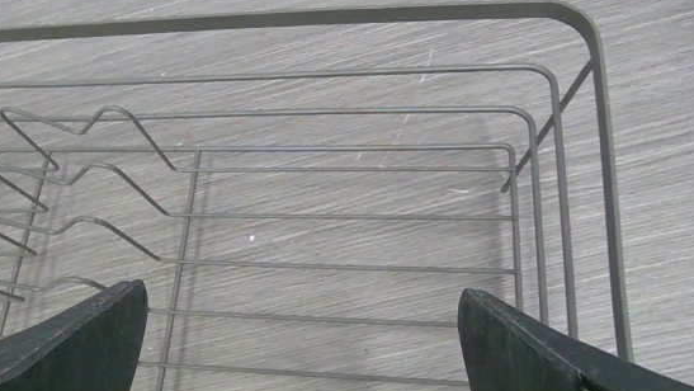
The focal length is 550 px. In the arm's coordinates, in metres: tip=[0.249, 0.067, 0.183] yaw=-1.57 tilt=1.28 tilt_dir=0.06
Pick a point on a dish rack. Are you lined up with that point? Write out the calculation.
Dish rack: at (307, 211)
Where the gripper would land if lowered straight down: (365, 384)
Error right in the picture: about -0.032 m
Error up in the picture: about 0.108 m
Picture right, in the arm's axes = (cos(yaw), sin(yaw)) = (cos(-1.57), sin(-1.57)) = (0.001, -1.000)
Picture up, in the arm's axes = (-sin(yaw), cos(yaw)) = (1.000, 0.001)
Move = error right * picture right + error up * picture up = -0.032 * (0.001, -1.000) + 0.108 * (1.000, 0.001) = (0.108, 0.032) m
Goal = tip + move = (0.249, 0.067) + (0.108, 0.032) = (0.357, 0.099) m
Length of the move = sqrt(0.108^2 + 0.032^2) = 0.113 m
Lined up (within 0.02 m)? 0.113 >= 0.02, so no
